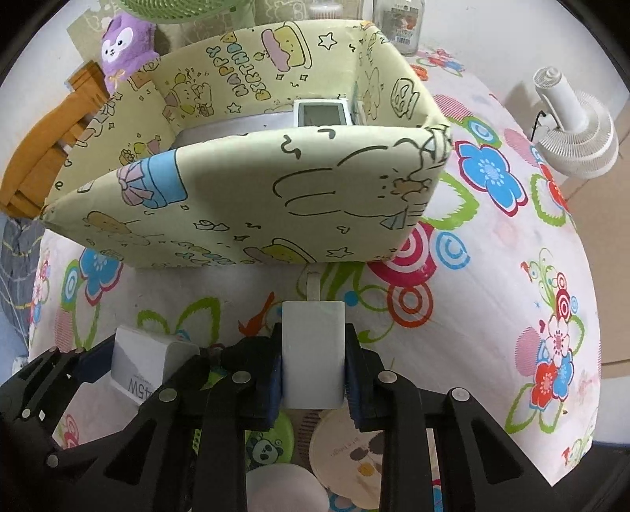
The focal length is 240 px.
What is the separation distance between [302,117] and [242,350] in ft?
0.543

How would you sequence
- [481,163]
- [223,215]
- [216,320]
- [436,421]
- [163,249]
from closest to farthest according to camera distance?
1. [436,421]
2. [223,215]
3. [163,249]
4. [216,320]
5. [481,163]

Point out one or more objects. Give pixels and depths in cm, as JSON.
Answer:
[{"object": "slimmer charger", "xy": [314, 354], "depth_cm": 9.4}, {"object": "screen", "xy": [321, 112], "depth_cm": 15.7}]

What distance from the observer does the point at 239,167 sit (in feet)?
0.205

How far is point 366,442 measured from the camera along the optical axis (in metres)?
0.106

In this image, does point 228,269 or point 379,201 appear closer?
point 379,201

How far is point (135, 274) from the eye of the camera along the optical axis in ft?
0.518

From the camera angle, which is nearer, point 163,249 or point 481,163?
point 163,249

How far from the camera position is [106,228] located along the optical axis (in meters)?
0.084

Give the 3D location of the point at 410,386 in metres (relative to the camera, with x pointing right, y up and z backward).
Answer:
(0.033, -0.039, -0.070)

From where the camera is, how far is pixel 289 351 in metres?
0.095

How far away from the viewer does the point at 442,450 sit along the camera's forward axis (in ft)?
0.176

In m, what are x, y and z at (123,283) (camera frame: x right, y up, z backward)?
(-0.158, -0.011, -0.156)

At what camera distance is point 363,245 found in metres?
0.116

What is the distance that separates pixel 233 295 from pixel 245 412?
0.300 feet

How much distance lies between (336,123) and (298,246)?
10.5cm

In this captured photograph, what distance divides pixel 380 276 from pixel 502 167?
179 mm

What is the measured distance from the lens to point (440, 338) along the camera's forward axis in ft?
0.421
